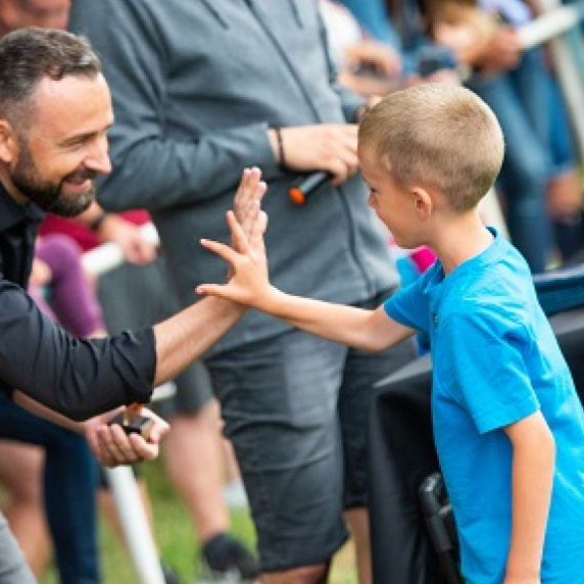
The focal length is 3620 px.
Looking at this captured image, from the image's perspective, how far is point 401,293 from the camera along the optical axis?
6914mm

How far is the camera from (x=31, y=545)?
990cm

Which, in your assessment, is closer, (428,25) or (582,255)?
(582,255)

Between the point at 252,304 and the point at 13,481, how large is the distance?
11.1 ft

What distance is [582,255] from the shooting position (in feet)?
29.9

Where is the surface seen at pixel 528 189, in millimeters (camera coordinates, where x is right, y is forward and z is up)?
(869, 13310, 377)

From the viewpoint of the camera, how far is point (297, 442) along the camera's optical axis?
7623mm

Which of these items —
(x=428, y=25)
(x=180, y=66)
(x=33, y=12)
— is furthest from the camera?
(x=428, y=25)

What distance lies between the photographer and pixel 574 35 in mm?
14758

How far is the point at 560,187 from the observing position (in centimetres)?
1516

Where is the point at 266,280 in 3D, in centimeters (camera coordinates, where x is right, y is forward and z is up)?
(-5, 665, 2)

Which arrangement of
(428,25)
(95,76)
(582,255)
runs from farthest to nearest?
1. (428,25)
2. (582,255)
3. (95,76)

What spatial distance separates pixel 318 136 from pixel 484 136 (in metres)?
1.24

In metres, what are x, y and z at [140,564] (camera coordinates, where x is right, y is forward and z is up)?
(-0.41, 9.77, -0.73)

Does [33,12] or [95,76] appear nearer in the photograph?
[95,76]

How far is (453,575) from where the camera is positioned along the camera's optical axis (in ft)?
22.7

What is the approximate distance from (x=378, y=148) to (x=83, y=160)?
0.53 metres

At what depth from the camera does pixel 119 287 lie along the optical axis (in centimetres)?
1028

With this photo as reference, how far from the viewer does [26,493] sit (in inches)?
392

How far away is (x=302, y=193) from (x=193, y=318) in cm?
99

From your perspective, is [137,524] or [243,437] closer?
[243,437]

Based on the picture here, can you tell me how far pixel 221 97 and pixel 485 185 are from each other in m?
1.41

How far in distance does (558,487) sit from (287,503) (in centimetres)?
143
